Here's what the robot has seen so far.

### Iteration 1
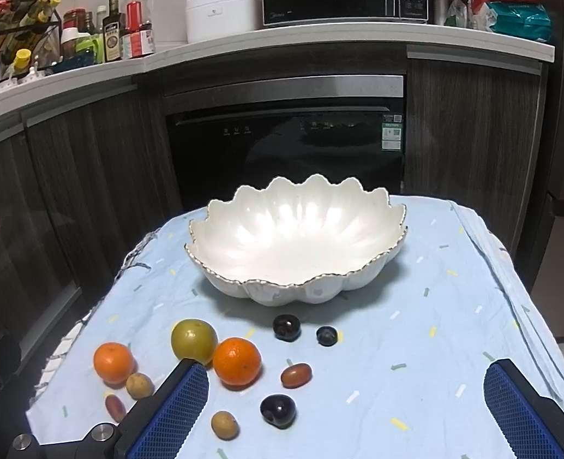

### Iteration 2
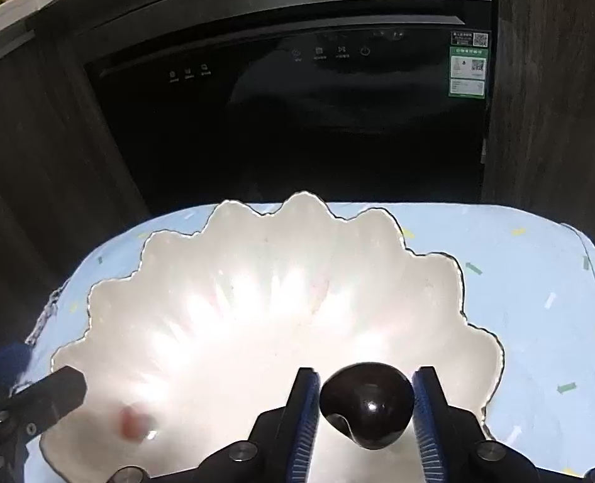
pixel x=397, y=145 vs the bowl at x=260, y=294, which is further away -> Pixel x=397, y=145
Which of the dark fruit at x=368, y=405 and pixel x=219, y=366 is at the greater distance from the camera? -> Pixel x=219, y=366
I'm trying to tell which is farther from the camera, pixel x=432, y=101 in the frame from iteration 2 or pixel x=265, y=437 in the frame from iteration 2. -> Pixel x=432, y=101 in the frame from iteration 2
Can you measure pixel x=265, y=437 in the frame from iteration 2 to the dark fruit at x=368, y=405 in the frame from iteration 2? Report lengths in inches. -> 1.2 inches
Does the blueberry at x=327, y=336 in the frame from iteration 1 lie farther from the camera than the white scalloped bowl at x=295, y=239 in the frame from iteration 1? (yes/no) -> No
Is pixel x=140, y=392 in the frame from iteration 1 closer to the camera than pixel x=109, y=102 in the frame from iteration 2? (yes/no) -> Yes
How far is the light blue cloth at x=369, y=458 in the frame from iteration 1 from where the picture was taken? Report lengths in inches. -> 7.8 inches
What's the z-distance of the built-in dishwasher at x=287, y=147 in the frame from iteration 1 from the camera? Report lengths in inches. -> 29.9 inches
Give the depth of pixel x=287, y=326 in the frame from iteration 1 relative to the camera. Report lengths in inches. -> 12.6 inches
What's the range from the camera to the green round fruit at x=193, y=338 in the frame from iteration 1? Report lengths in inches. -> 11.5 inches
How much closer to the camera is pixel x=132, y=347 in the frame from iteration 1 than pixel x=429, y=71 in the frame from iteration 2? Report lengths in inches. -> 2.3 inches
